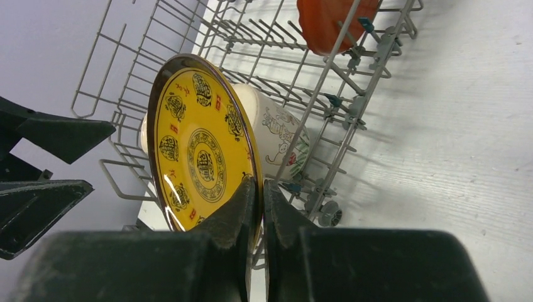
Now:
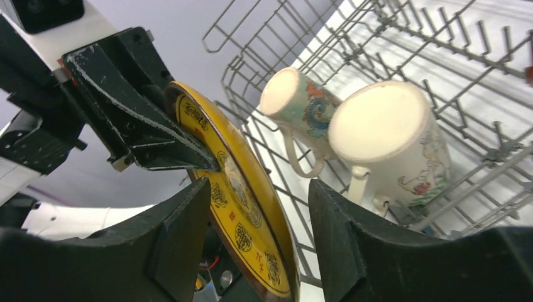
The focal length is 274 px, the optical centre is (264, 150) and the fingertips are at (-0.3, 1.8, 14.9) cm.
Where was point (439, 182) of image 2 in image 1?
[300, 148]
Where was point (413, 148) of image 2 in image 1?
[260, 130]
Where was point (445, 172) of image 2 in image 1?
[301, 138]
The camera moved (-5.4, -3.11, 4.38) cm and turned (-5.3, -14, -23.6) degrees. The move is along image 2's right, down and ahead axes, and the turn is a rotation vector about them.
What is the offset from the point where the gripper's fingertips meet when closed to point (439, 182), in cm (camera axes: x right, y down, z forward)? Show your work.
Match in image 1: (300, 148)
Lens distortion: small
Without the rotation = (300, 148) rotated by (5.3, 14, 23.6) degrees = (373, 152)
Parallax in x = 373 - 439 = -66 px
Pixels from centre = 373 - 264 = 109 px
Depth = (focal length * move right - pixels from centre * move ahead) / parallax = (274 * (-5.4) - 109 * 4.38) / (-66) = (-1479.6 - 477.42) / (-66) = -1957.02 / (-66) = 29.7 cm
Right of the camera ~ 19.2 cm
Down from the camera ~ 3.5 cm
From the fingertips = (right, down, depth) - fingertips = (19.2, 3.5, 29.7) - (-0.3, 1.8, 14.9) = (19.5, 1.7, 14.8) cm
Between the fingers? no
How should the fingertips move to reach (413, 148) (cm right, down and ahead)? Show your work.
Match in image 1: (260, 130)
Lens distortion: small
Without the rotation = (260, 130) rotated by (5.3, 14, 23.6) degrees = (341, 118)
Parallax in x = 341 - 413 = -72 px
Pixels from centre = 341 - 264 = 77 px
Depth = (focal length * move right - pixels from centre * move ahead) / parallax = (274 * (-5.4) - 77 * 4.38) / (-72) = (-1479.6 - 337.26) / (-72) = -1816.86 / (-72) = 25.2 cm
Right of the camera = (x - centre x) * depth / focal length = (413 - 264) * 25.2 / 274 = 13.7 cm
Down from the camera = (y - centre y) * depth / focal length = (148 - 150) * 25.2 / 274 = -0.2 cm
From the fingertips = (right, down, depth) - fingertips = (13.7, -0.2, 25.2) - (-0.3, 1.8, 14.9) = (14.0, -2.0, 10.3) cm
Between the fingers? no
